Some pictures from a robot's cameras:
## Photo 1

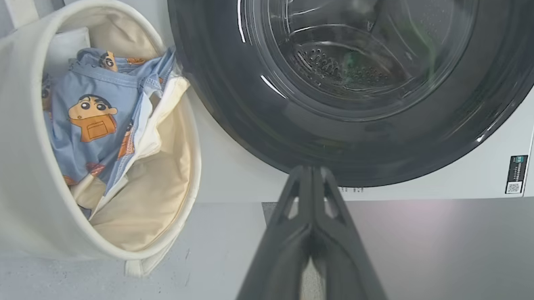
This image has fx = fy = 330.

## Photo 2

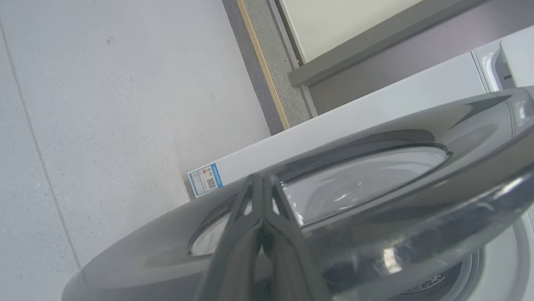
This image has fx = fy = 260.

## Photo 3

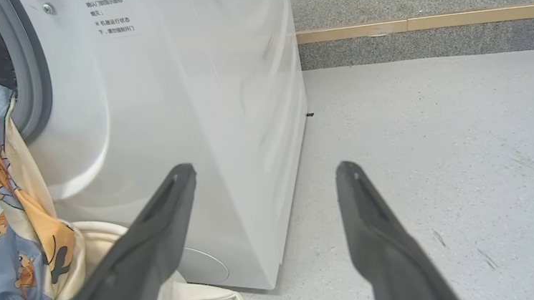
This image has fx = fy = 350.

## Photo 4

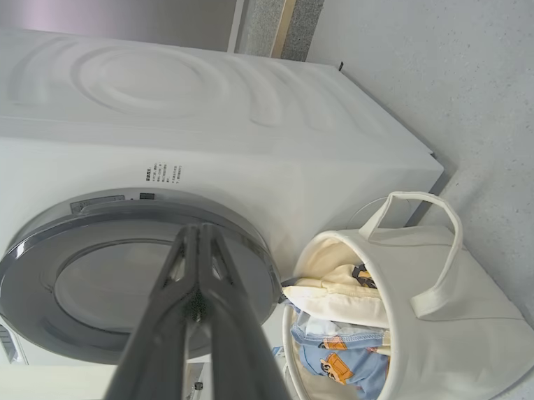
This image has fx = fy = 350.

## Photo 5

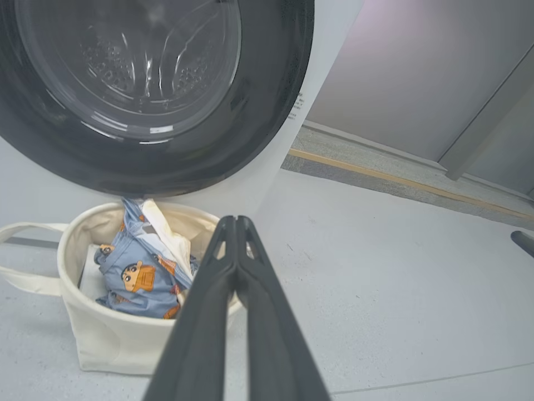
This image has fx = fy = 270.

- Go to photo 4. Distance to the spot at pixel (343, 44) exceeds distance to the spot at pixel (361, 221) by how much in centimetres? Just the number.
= 27.2
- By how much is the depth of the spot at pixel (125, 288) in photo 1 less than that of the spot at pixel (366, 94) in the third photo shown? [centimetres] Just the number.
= 13.7
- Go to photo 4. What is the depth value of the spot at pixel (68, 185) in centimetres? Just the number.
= 41.7
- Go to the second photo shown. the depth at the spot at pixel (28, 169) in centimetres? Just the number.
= 49.0
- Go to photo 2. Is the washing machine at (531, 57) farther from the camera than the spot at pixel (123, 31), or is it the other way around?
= spot at pixel (123, 31)
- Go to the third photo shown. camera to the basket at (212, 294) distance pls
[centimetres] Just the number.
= 37.2
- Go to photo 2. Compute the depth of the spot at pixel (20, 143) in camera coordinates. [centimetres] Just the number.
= 48.8
